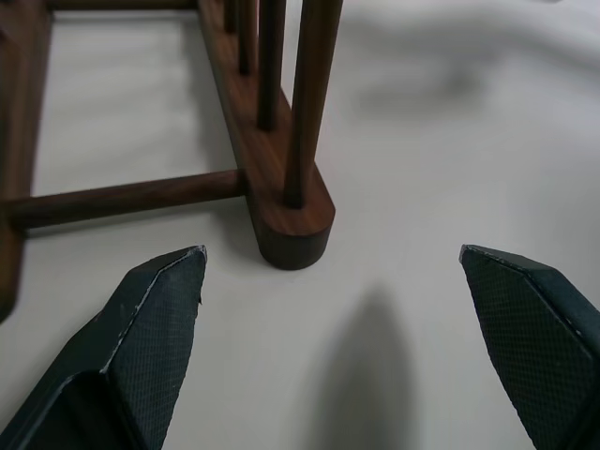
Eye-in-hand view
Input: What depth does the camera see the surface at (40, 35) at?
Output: Close to 7.0 inches.
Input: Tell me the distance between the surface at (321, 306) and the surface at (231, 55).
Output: They're about 4.8 inches apart.
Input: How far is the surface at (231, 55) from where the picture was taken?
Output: Roughly 6.6 inches from the viewpoint.
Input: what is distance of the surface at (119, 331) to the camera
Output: I'd say 2.4 inches.
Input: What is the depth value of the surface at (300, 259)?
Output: The surface at (300, 259) sits about 4.6 inches away.
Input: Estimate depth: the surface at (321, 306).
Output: I'd estimate 4.5 inches.
